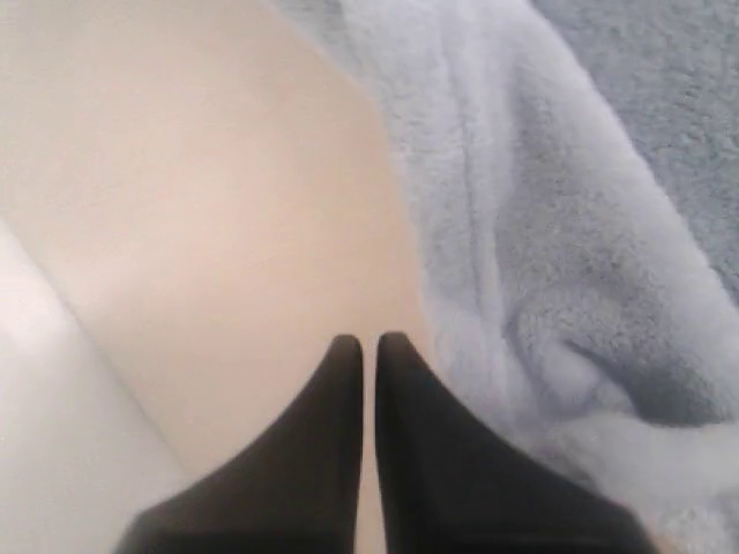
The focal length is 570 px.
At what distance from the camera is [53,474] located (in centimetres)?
50.0

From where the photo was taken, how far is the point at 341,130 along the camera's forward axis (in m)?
0.200

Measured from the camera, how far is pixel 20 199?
0.496 m

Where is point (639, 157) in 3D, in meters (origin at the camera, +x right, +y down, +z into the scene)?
(0.065, -0.022, 0.136)

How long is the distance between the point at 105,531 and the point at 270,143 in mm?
458

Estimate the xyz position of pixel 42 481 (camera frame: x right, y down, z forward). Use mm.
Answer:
(-281, 199, 496)

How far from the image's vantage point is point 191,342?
39.4cm

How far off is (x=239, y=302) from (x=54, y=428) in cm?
30.1

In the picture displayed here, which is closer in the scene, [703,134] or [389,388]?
[389,388]

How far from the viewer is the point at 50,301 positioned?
510mm

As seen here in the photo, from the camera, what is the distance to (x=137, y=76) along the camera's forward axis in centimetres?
27.2

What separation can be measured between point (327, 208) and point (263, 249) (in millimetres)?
61

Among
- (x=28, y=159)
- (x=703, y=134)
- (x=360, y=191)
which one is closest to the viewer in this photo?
(x=703, y=134)

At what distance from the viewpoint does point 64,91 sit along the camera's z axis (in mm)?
335

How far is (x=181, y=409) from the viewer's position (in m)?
0.476

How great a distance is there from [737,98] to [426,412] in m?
0.095

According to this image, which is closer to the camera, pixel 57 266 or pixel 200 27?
pixel 200 27

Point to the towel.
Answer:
(543, 287)
